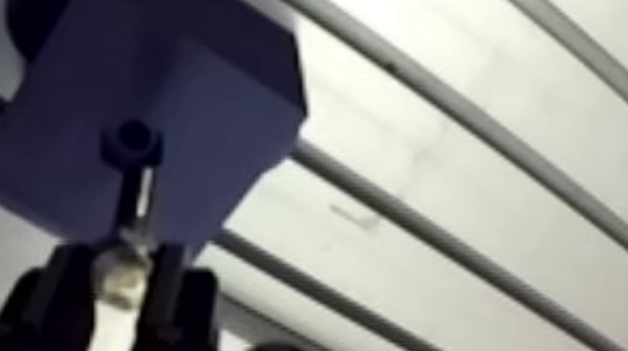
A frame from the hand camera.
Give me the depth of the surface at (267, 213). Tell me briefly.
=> It's roughly 326 mm from the lens.
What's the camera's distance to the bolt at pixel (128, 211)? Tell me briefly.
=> The bolt at pixel (128, 211) sits about 188 mm away.
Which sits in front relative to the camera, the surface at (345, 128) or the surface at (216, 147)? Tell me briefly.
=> The surface at (216, 147) is closer to the camera.
